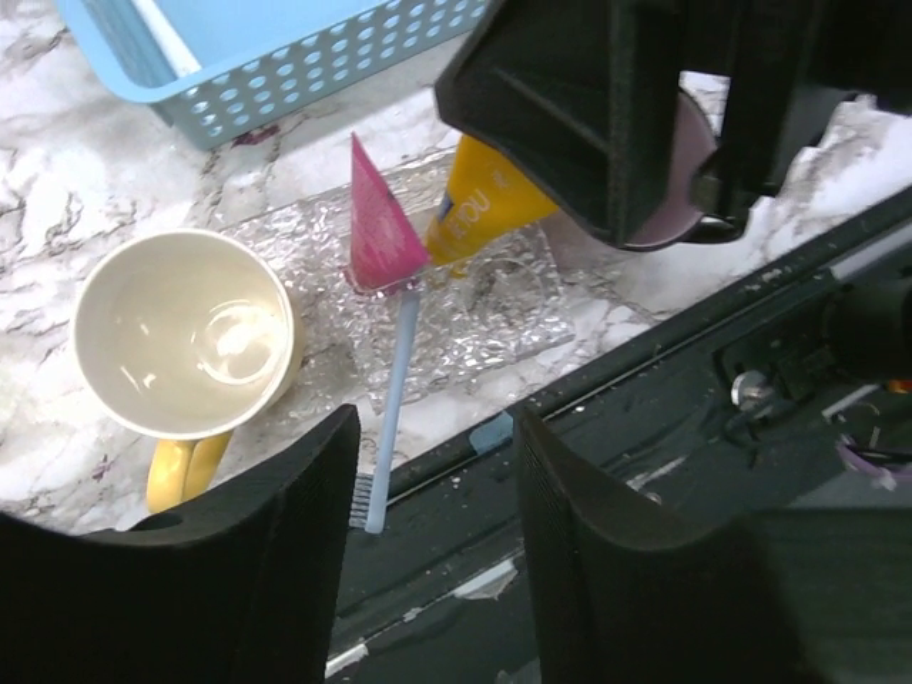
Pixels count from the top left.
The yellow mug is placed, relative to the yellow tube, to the left in this shot.
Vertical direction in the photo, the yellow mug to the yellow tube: up.
